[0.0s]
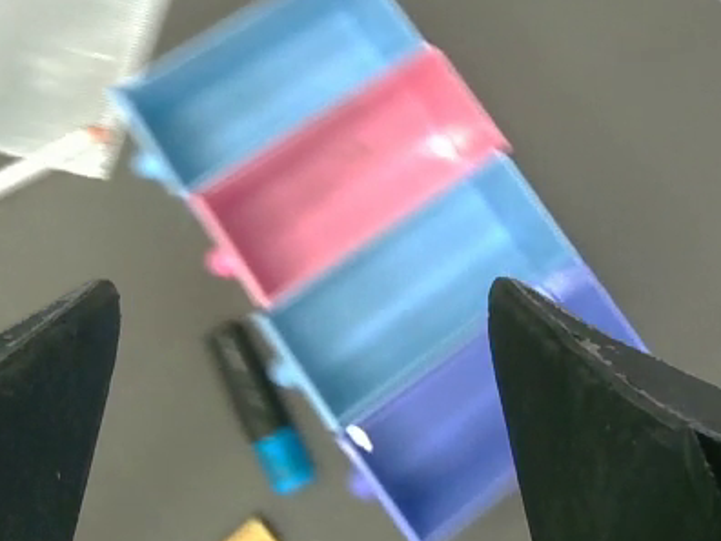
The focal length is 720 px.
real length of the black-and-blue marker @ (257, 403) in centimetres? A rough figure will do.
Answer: 11cm
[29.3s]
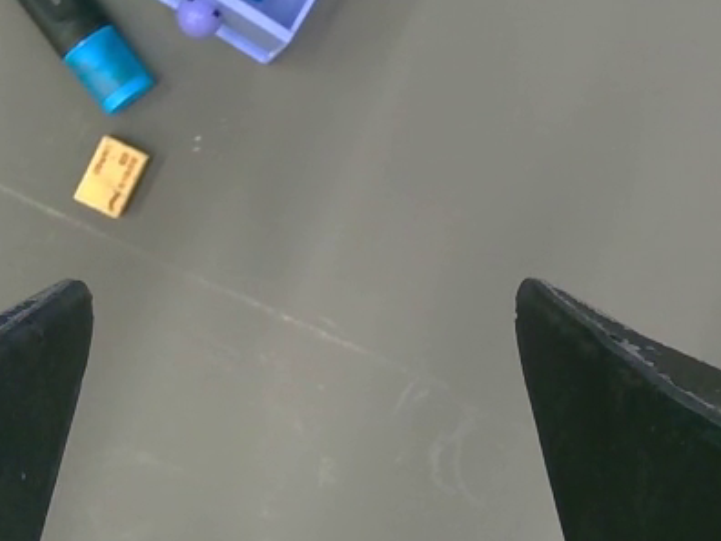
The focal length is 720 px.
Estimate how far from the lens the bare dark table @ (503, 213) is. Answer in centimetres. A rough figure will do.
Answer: 37cm
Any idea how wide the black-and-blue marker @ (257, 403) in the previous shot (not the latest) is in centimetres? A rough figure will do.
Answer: 3cm
